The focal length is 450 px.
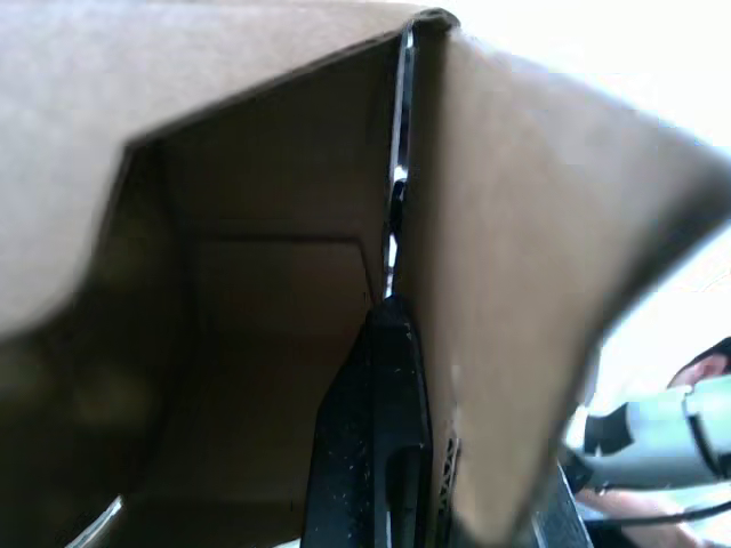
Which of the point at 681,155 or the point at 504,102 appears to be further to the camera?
the point at 504,102

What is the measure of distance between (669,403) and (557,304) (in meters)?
0.34

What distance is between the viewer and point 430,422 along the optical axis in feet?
0.22

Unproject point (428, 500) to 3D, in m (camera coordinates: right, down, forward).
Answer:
(0.009, 0.033, 0.065)

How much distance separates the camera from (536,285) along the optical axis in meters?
0.06

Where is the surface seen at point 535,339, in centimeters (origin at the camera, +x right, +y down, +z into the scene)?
(2.1, 0.8, 5.7)

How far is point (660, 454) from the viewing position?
1.024 feet

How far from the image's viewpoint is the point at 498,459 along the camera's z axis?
0.06 m

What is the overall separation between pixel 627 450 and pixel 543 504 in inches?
13.11

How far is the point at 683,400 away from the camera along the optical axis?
312 millimetres

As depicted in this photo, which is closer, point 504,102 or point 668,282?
point 668,282

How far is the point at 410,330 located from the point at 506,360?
22mm

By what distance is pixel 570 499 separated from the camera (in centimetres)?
6.3

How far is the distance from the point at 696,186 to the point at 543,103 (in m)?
0.03

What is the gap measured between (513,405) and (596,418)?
1.130 feet

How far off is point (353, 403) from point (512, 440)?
23 mm

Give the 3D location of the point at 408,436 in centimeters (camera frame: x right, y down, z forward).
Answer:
(0.6, 2.3, 6.3)

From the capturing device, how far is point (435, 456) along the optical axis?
67 mm

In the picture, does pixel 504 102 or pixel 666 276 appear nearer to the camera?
pixel 666 276

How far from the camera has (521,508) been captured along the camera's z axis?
60mm

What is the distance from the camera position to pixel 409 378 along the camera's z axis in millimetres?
69
